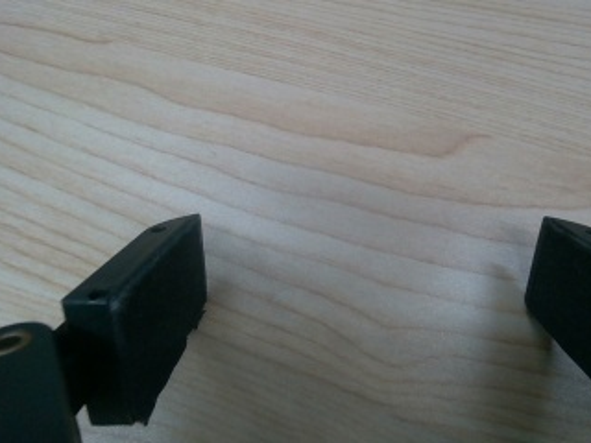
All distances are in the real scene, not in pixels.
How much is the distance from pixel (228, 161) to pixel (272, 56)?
Around 4.7 cm.
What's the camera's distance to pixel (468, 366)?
About 9.3 cm.
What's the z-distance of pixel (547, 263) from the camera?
About 8.0 cm.
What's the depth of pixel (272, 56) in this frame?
That's 14.4 cm.
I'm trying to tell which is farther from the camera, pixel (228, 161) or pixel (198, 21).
I'd go with pixel (198, 21).
